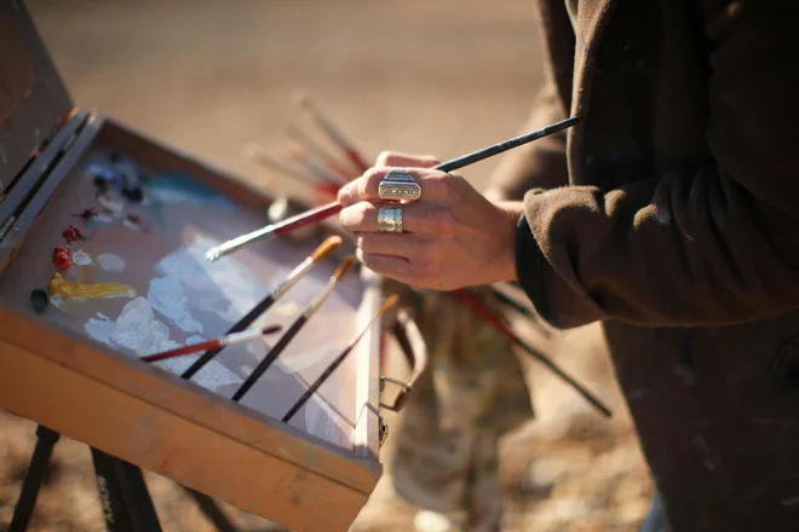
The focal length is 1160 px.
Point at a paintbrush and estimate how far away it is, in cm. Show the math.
Position in the image: (337, 207)
Edges: (206, 254), (580, 120)
Size in the image = sqrt((580 - 206)^2 + (254 - 120)^2) = 397 px
True size: about 27.0 cm
Depth = focal length * true size / size in the image = 1160 * 27.0 / 397 = 78.9 cm
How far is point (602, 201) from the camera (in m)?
0.762
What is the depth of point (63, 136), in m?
0.872
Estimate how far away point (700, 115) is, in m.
0.755
